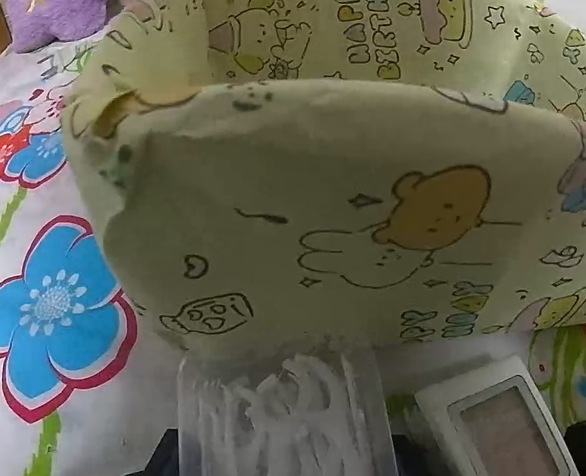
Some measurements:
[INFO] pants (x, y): Not visible.
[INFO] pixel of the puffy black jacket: No puffy black jacket in this image.
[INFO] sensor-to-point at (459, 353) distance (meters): 0.134
